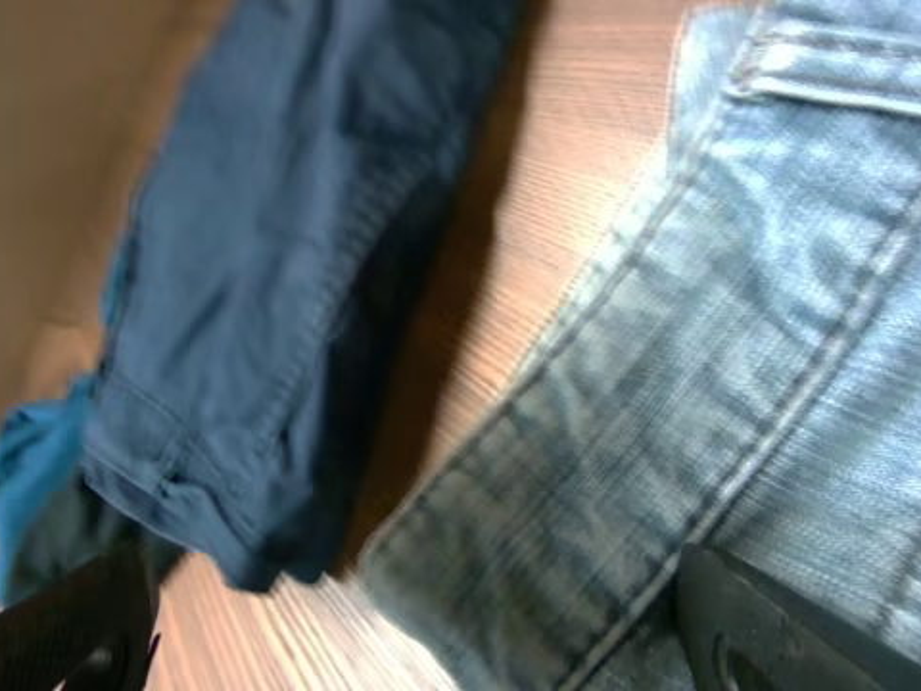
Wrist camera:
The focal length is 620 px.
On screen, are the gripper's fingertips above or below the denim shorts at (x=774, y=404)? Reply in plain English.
In the camera image, the gripper's fingertips are below the denim shorts at (x=774, y=404).

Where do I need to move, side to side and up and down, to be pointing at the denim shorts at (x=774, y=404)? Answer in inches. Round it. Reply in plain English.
Lining the jaws up with the denim shorts at (x=774, y=404) requires a translation of 3 inches right and 0 inches up.

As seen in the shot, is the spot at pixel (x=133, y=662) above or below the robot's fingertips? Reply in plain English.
The spot at pixel (x=133, y=662) appears below the robot's fingertips in the shot.

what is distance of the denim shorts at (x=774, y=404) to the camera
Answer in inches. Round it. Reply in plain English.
The distance from the camera to the denim shorts at (x=774, y=404) is 5 inches.

